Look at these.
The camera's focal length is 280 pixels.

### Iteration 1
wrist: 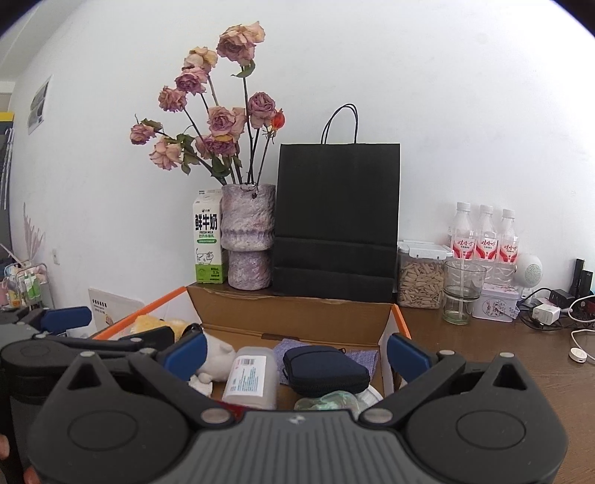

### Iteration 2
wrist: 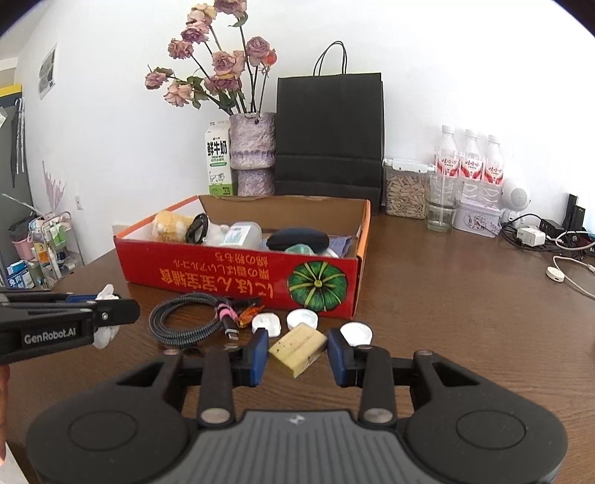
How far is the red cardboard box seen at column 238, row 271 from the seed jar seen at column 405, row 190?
45.2 cm
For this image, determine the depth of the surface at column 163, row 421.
4.9 cm
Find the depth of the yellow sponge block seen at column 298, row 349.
14.0 cm
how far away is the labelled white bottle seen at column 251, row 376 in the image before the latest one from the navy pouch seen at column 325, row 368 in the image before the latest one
6.7 cm
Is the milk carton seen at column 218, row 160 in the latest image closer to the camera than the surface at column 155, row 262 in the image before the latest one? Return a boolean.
True
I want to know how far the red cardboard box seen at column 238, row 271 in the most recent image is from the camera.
28.8 cm
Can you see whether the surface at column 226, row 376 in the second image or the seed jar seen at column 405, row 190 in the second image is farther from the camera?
The seed jar seen at column 405, row 190 in the second image
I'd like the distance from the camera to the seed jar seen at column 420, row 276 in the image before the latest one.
52.3 cm
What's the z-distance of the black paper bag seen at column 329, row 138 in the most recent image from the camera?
57.9 cm
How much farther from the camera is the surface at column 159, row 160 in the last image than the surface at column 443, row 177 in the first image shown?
34.9 cm
